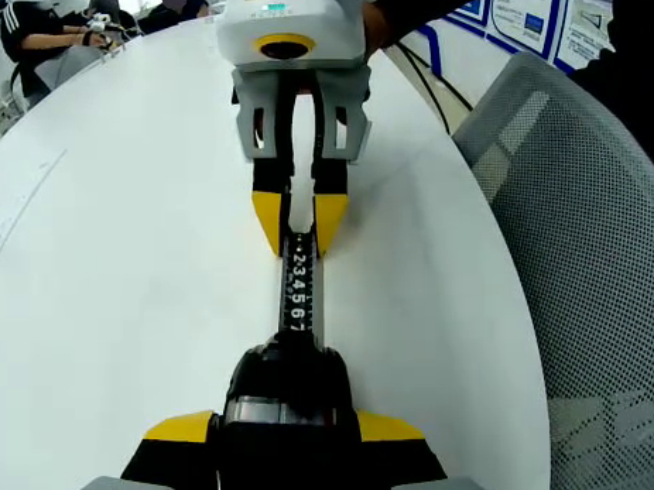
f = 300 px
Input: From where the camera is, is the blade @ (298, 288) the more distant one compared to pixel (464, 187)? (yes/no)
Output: No
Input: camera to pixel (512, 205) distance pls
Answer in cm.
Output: About 27.3cm from the camera.
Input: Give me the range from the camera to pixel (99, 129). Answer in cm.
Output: About 36.6cm from the camera.
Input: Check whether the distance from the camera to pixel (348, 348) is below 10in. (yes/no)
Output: Yes
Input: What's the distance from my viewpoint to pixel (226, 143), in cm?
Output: The camera is 31.2cm from pixel (226, 143).
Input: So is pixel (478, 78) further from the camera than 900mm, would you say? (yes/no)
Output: Yes
